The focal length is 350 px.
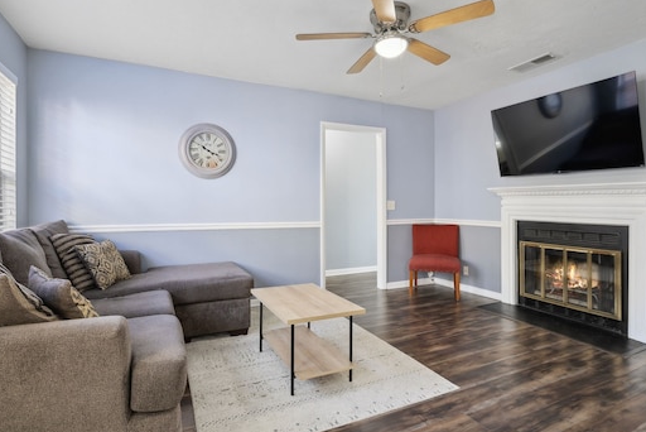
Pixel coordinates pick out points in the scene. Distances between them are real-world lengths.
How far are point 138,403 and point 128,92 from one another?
124 inches

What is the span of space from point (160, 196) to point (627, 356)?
4.33 m

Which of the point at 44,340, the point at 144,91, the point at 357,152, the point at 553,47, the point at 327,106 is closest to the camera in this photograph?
the point at 44,340

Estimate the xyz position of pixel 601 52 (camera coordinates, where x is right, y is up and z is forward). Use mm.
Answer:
(2552, 1501, 3161)

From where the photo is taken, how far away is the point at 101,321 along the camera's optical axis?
148cm

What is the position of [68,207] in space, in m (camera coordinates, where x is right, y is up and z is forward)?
(-2.42, 0.08, 3.43)

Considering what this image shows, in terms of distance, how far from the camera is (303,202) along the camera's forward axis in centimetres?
439

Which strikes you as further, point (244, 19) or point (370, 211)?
point (370, 211)

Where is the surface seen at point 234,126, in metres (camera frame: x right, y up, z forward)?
(-1.00, 1.01, 4.01)

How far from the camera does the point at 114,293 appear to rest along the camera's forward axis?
2.74m

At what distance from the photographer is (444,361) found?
2.62m

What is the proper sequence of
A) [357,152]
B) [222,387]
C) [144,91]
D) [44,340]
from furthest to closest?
[357,152]
[144,91]
[222,387]
[44,340]

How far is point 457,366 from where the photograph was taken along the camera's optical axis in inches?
100.0

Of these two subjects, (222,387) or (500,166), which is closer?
(222,387)

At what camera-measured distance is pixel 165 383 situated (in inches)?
58.5

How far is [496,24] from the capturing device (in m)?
2.65

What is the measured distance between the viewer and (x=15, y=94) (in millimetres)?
2978

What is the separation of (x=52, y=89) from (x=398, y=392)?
3.91 m

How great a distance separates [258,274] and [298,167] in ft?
4.49

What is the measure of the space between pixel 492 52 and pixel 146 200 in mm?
3655

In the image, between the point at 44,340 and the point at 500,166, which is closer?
the point at 44,340

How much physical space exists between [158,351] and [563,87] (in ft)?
13.7

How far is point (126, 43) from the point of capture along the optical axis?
3107 millimetres
